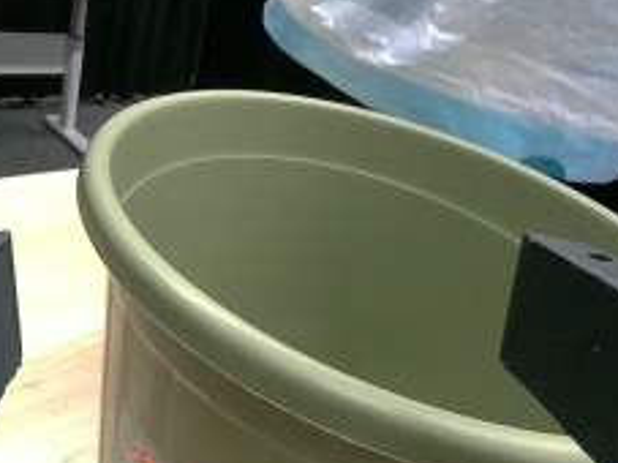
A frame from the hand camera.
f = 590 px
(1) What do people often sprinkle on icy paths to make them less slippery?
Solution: Salt or grit
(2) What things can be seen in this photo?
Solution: A green round bin, black gripper jaws, a light wooden surface, a shiny blue and clear object, a pale metal leg and a dark backdrop.
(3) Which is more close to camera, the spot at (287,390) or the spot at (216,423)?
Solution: the spot at (287,390)
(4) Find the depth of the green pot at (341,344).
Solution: 30.7cm
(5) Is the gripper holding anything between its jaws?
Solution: No, nothing is gripped
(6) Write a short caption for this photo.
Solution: Green bin between black gripper jaws
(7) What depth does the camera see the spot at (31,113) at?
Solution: 233.3cm
